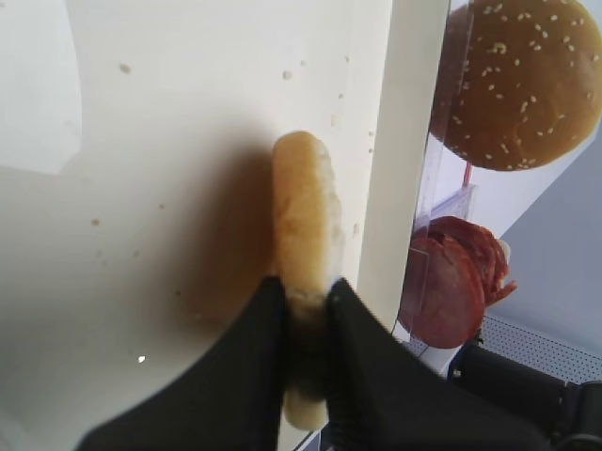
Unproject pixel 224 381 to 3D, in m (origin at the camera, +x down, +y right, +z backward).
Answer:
(0.027, -0.012, -0.070)

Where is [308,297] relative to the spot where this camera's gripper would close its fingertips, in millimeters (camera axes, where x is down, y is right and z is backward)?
(-6, 1, 15)

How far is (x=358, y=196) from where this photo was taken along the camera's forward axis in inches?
9.41

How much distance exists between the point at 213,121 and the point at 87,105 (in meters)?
0.040

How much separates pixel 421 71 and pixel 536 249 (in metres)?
1.286

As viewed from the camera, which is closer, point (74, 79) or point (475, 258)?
point (74, 79)

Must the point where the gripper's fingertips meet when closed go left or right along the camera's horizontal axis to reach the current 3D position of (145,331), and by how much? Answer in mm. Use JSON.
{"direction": "left", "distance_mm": 49}

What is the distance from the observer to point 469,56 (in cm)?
22.5

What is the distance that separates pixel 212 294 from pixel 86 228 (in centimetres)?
5.7

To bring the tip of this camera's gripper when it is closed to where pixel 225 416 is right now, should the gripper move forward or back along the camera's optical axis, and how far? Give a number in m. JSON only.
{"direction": "back", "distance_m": 0.062}

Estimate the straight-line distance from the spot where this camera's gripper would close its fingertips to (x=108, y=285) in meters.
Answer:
0.055

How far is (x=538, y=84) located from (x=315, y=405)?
0.593ft

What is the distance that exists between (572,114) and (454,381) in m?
0.290

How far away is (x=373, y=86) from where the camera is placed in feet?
0.727

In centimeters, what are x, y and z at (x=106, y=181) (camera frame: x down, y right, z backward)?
(-0.6, -5.0, -11.9)

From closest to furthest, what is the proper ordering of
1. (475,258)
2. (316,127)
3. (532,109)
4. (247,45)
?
(247,45)
(316,127)
(532,109)
(475,258)

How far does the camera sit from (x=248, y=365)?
7.6 centimetres

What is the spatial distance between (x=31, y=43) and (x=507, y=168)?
21.7 centimetres

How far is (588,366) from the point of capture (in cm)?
127.7

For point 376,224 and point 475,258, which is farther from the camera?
point 475,258

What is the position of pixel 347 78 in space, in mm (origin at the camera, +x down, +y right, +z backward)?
(-54, 20, -200)

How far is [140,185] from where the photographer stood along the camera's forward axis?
0.127 meters

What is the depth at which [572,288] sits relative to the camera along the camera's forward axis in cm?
129.2

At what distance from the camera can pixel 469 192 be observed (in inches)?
16.03

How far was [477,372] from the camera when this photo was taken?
42.2 cm

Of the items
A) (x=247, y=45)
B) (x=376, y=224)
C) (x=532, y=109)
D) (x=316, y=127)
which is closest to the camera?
(x=247, y=45)
